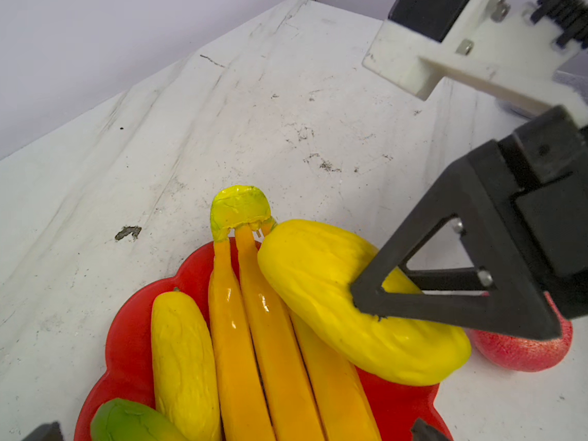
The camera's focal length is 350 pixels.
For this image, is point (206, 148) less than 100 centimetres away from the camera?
yep

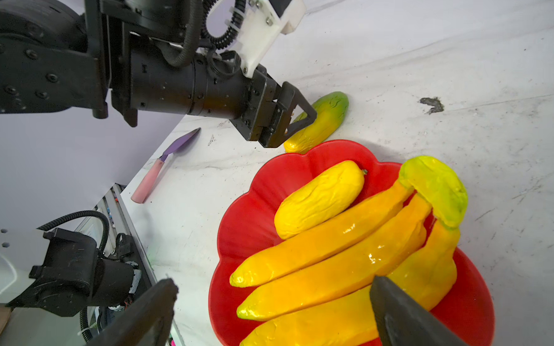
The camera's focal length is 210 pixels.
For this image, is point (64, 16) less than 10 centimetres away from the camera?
nope

